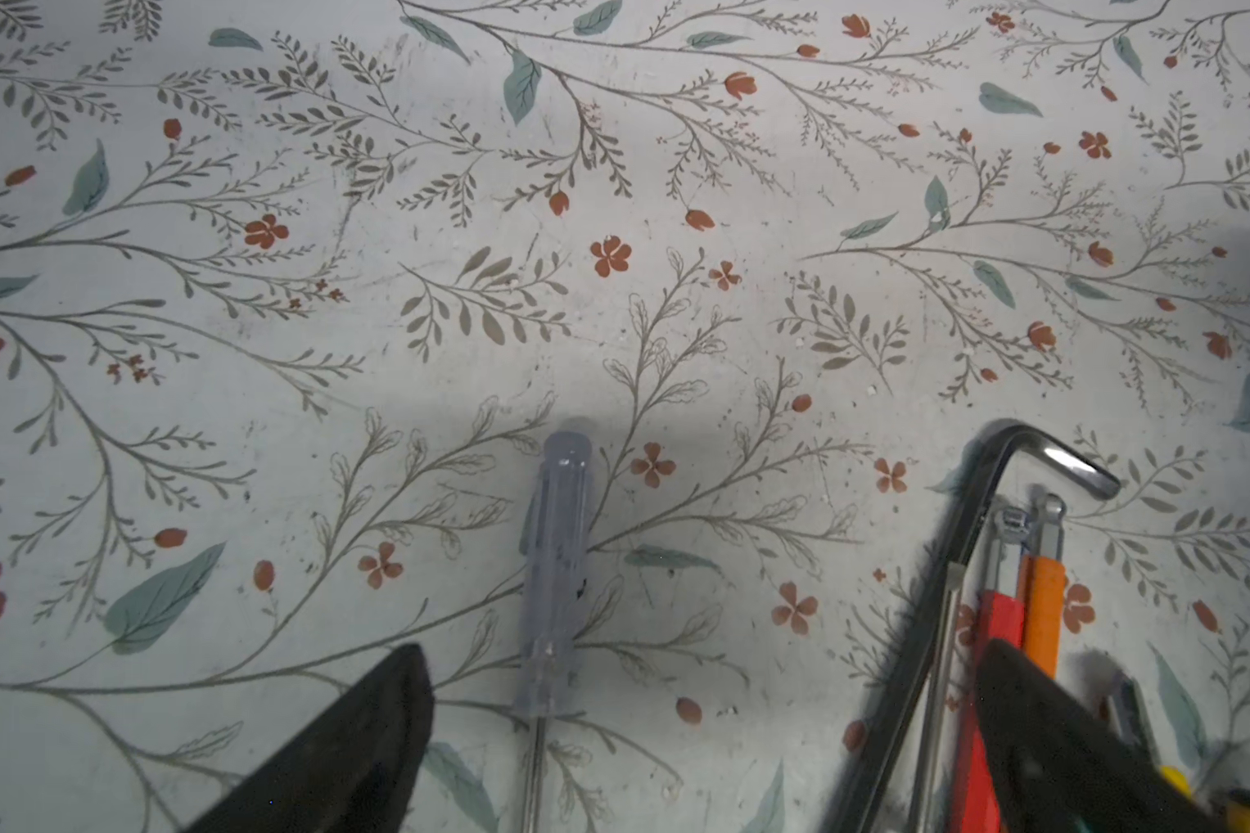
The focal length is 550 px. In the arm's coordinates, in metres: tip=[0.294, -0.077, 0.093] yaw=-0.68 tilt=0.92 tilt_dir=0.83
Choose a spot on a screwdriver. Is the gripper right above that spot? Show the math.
Screwdriver: at (561, 500)
Going straight down, the gripper lands at: (673, 663)
Gap right in the image ≈ -0.036 m
Gap up in the image ≈ 0.043 m
Image right, in the arm's axes = (cos(yaw), sin(yaw)) = (cos(-0.68), sin(-0.68)) = (0.778, -0.629)
Image up, in the arm's axes = (-sin(yaw), cos(yaw)) = (0.629, 0.778)
Move = gap right * image right + gap up * image up = -0.036 * (0.778, -0.629) + 0.043 * (0.629, 0.778) = (-0.001, 0.056) m
Target = tip + move = (0.294, -0.077) + (-0.001, 0.056) = (0.293, -0.021) m
Distance to move = sqrt((-0.001)^2 + 0.056^2) = 0.056 m
Lined up (within 0.02 m)? 0.056 >= 0.02, so no
